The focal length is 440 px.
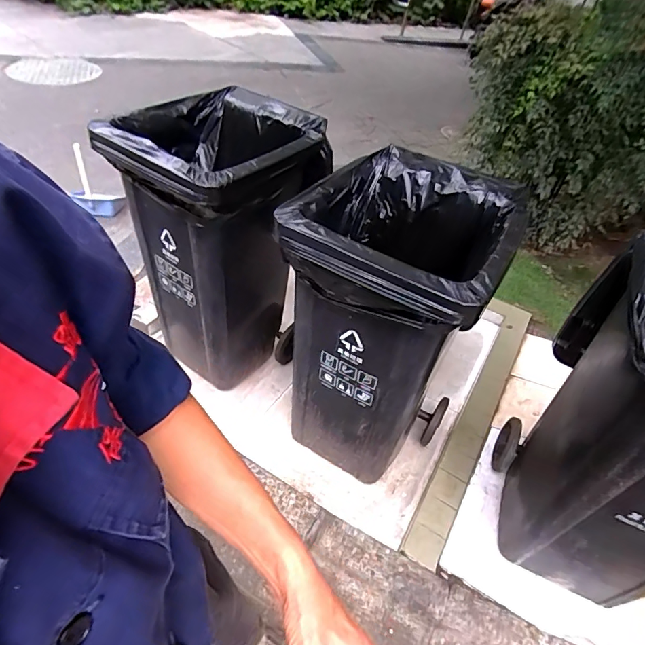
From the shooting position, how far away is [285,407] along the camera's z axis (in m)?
1.627

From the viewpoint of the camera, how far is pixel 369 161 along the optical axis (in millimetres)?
1116

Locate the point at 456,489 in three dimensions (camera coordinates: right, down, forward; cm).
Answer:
(42.7, 53.3, 139.8)

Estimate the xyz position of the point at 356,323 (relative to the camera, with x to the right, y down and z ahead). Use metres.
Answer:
(0.076, 0.002, 0.973)

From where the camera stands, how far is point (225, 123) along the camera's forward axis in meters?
1.331

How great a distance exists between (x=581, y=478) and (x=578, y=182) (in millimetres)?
1658

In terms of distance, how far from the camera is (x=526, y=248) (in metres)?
2.449

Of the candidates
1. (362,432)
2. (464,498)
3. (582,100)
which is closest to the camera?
(362,432)

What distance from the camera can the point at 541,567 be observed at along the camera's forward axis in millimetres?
1169

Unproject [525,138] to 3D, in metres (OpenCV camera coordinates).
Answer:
(0.910, -0.825, 1.964)

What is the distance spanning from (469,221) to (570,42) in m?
1.300

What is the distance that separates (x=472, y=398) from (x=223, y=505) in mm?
1516

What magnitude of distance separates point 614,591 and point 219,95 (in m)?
1.713

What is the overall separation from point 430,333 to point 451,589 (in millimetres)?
778

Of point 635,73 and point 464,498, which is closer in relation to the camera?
point 464,498

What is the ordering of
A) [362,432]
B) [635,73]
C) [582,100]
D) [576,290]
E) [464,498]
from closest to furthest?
[362,432]
[464,498]
[635,73]
[582,100]
[576,290]

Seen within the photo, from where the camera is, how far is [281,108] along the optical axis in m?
1.274

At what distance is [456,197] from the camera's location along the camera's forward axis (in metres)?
1.089

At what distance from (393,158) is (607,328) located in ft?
2.349

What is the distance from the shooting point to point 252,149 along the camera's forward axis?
4.378 ft

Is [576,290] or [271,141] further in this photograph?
[576,290]

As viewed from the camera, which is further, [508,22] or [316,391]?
[508,22]

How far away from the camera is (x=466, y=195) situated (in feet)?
3.551
